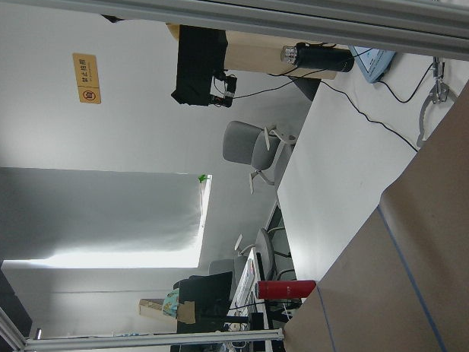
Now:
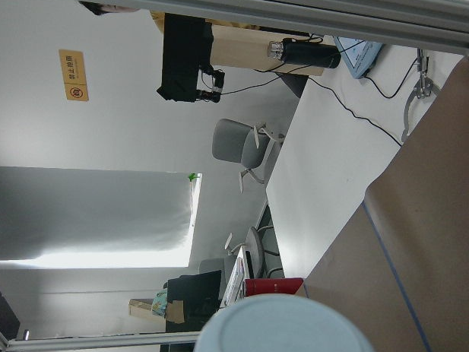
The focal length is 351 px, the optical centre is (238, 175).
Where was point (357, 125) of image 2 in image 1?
[371, 129]
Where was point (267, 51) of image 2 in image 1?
[281, 55]
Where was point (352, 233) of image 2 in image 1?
[367, 237]
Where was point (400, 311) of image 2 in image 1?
[417, 315]
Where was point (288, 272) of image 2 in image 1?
[300, 274]
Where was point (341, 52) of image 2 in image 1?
[355, 56]
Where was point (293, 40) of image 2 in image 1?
[307, 45]
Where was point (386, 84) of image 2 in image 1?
[401, 89]
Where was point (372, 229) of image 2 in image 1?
[387, 233]
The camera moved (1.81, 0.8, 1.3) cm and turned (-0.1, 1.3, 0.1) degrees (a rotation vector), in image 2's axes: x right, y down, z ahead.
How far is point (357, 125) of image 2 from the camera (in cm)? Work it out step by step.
Match in image 1: (371, 129)
Lens distortion: small
With the camera's turn undone = (371, 129) rotated by (0.1, -1.3, -0.1) degrees = (362, 129)
Shift in x = 362 - 357 = 5 px, too small to triangulate
Depth by eye: about 99.9 cm
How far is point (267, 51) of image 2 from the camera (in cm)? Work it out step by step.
Match in image 1: (281, 55)
Lens distortion: small
With the camera's turn undone = (281, 55) rotated by (0.1, -1.3, -0.1) degrees = (273, 55)
Shift in x = 273 - 267 = 6 px, too small to triangulate
Depth by eye: about 111.1 cm
